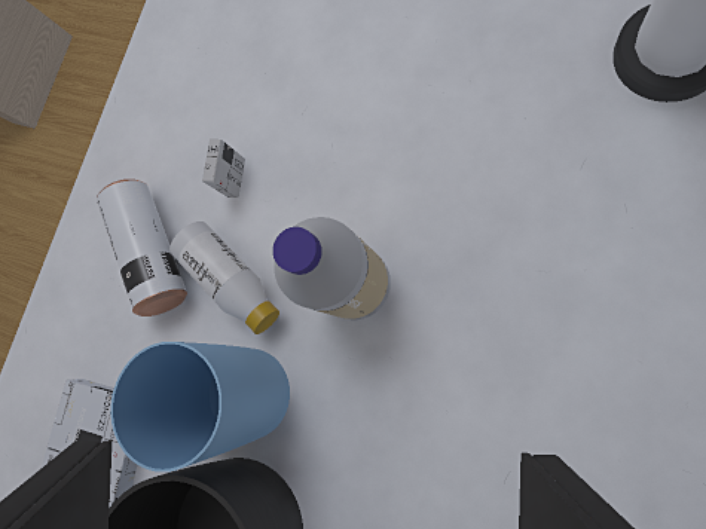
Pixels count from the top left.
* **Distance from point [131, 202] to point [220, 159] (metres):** 0.103
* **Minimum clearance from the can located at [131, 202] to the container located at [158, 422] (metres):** 0.068
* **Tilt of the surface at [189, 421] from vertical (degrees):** 1
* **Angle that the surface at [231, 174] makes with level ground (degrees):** 90
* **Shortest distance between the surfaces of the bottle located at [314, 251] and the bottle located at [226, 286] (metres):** 0.037
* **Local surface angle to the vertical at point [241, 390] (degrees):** 0
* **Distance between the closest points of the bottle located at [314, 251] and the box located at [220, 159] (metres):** 0.118
